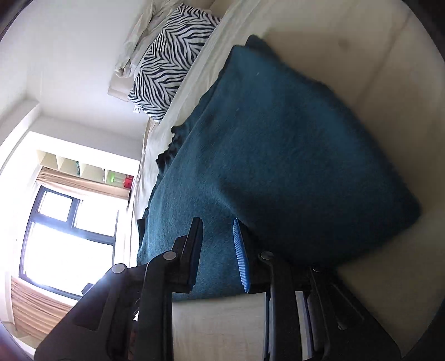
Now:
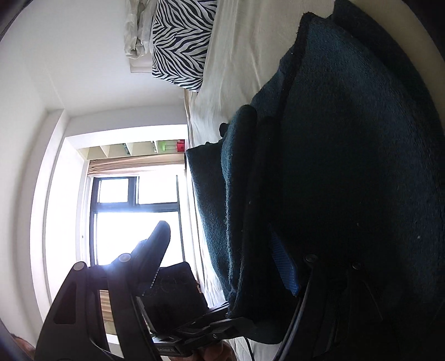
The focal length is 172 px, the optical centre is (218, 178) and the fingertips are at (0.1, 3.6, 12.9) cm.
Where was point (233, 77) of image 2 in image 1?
[190, 101]
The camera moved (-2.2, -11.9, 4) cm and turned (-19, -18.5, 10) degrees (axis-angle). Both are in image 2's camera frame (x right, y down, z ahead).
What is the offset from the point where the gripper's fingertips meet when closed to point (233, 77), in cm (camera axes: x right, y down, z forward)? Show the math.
Same point in image 1: (190, 101)
Lens distortion: large, but it mostly cancels out here
Without the rotation = (190, 101) rotated by (19, 18.5, -10) degrees = (225, 22)
Disparity in y = 22 - 77 = -55 px
Pixels from centre = 22 - 178 = -156 px
Depth = (focal length * move down - pixels from centre * move ahead) / disparity = (172 * (-11.9) - (-156) * 4) / (-55) = (-2046.8 - (-624)) / (-55) = -1422.8 / (-55) = 25.9 cm
Right of the camera ≈ 2.5 cm
Down from the camera ≈ -17.5 cm
Offset = (right, down, depth) - fingertips = (2.5, -17.5, 25.9) - (0.1, 3.6, 12.9) = (2.4, -21.1, 13.0) cm
Would closing now pinch that exact spot? no
